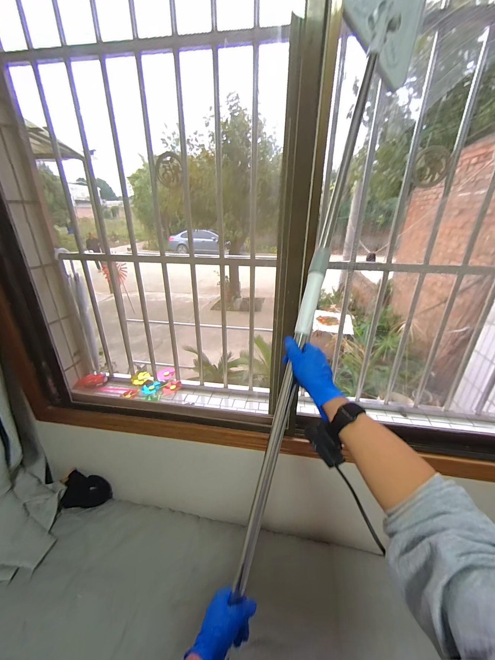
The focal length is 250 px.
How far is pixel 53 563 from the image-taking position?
39.70 inches

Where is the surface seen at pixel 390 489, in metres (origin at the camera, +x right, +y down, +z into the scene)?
(0.182, 0.203, 0.326)

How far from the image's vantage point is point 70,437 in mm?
1304

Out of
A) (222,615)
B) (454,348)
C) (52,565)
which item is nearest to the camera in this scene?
(222,615)

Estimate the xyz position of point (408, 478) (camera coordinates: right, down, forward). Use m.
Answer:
(0.199, 0.183, 0.315)

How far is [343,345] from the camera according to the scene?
9.067 ft

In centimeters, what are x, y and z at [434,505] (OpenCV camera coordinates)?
(20.6, 19.3, 28.2)

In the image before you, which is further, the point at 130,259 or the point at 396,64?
the point at 130,259

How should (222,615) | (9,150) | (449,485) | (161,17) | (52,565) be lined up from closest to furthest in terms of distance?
(449,485) < (222,615) < (161,17) < (9,150) < (52,565)

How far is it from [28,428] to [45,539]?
46.1 centimetres

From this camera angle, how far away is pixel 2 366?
0.935 metres

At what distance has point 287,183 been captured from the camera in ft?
2.237

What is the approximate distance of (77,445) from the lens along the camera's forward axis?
51.26 inches

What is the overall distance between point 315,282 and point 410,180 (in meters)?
0.630

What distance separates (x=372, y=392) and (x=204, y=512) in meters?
1.663

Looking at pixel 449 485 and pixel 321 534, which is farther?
pixel 321 534

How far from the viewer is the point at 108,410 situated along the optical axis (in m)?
1.116

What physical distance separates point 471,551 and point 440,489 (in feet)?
0.213

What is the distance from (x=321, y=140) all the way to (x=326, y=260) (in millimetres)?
349

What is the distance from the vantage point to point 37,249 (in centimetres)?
100.5

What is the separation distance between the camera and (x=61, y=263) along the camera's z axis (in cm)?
110.8

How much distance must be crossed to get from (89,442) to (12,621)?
61.7cm

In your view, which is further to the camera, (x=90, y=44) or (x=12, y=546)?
(x=12, y=546)
